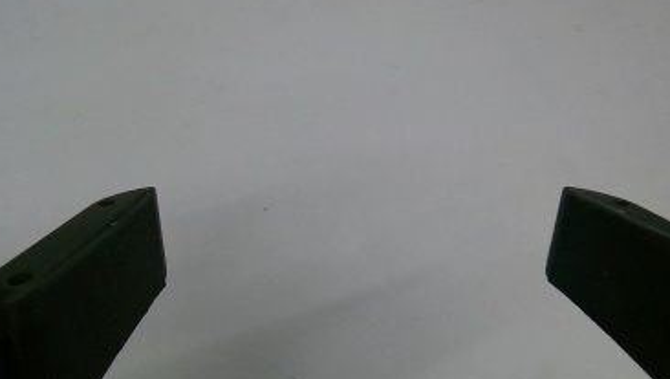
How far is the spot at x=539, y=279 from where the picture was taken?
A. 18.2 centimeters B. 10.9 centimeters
A.
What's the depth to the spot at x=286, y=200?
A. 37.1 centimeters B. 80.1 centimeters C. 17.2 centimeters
C.
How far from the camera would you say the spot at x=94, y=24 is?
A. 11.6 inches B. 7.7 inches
B.
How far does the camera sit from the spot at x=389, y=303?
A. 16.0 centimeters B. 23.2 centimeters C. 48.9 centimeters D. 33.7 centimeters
A.
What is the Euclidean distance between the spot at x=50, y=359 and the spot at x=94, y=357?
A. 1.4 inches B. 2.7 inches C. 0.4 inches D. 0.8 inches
C.
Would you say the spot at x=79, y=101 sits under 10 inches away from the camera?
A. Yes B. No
A.
